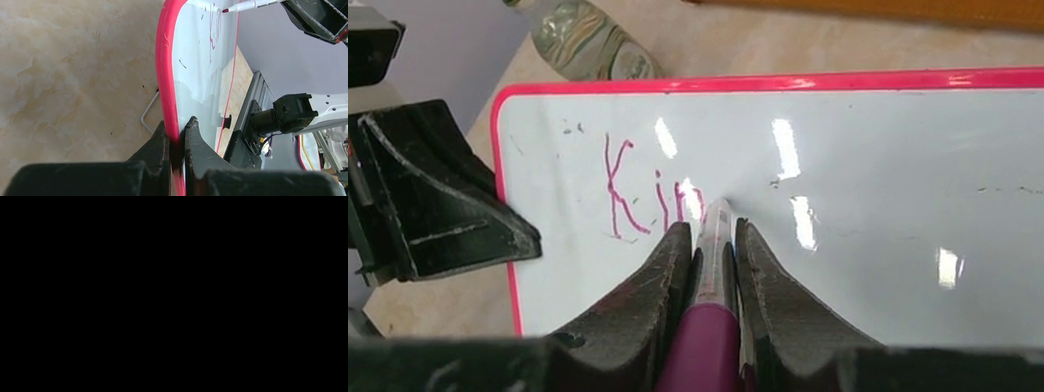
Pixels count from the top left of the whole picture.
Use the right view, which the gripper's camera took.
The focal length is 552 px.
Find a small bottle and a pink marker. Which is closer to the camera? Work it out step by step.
Small bottle: at (570, 35), depth ≈ 44.3 cm
Pink marker: at (711, 281), depth ≈ 10.7 cm
Comparison: 10.7 < 44.3
Closer: pink marker
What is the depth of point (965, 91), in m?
0.160
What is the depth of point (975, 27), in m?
0.380
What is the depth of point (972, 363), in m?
0.034
